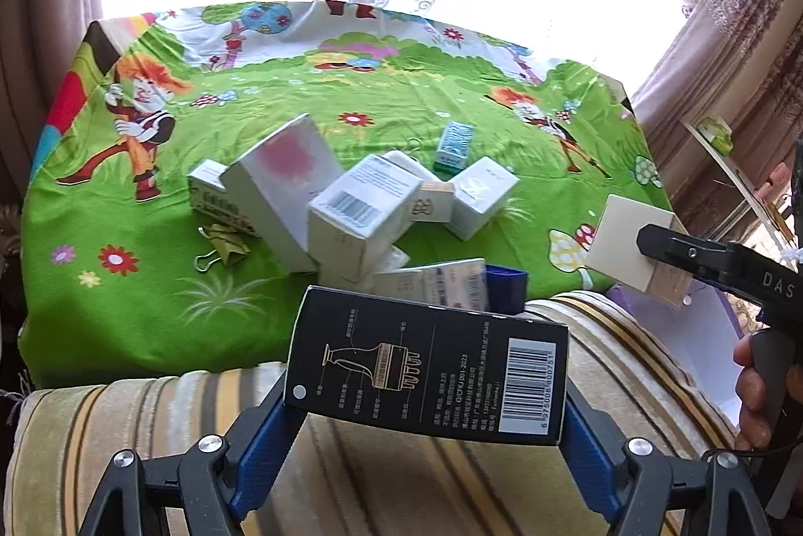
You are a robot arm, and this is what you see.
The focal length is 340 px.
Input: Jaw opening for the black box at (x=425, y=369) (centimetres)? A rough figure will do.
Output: 4 cm
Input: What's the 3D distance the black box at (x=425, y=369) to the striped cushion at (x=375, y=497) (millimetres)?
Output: 61 mm
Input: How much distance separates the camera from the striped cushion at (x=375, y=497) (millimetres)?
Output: 108 mm
